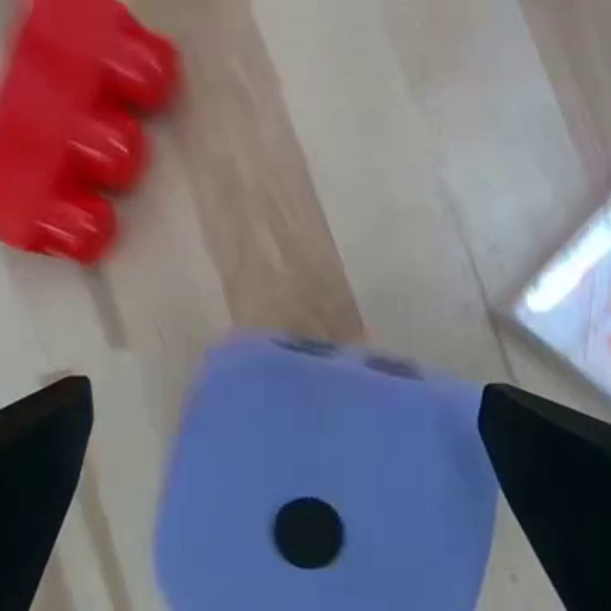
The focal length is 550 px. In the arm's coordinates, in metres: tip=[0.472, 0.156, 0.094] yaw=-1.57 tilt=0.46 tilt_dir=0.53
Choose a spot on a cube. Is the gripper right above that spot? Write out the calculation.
Cube: at (321, 476)
Going straight down, the gripper lands at: (305, 388)
Gap right in the image ≈ 0.004 m
Gap up in the image ≈ -0.020 m
Image right, in the arm's axes = (cos(yaw), sin(yaw)) = (cos(-1.57), sin(-1.57)) = (0.001, -1.000)
Image up, in the arm's axes = (-sin(yaw), cos(yaw)) = (1.000, 0.001)
Move = gap right × image right + gap up × image up = 0.004 × (0.001, -1.000) + (-0.020) × (1.000, 0.001) = (-0.020, -0.004) m
Target = tip + move = (0.472, 0.156) + (-0.020, -0.004) = (0.452, 0.152) m
Length of the move = √((-0.020)² + (-0.004)²) = 0.02040 m
Lined up (within 0.02 m)? 0.02040 ≥ 0.02, so no
